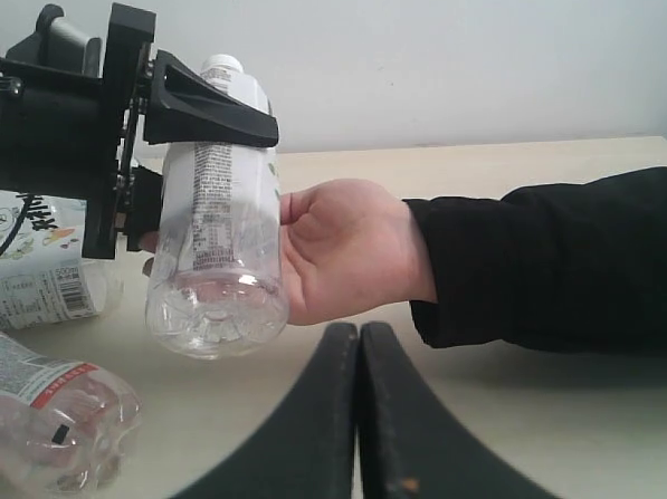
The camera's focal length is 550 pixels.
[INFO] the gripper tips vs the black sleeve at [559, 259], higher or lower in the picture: lower
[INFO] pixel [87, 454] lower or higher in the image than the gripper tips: lower
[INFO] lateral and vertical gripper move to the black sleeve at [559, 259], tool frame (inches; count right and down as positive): 4, 2
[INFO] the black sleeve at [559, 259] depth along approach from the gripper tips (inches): 6
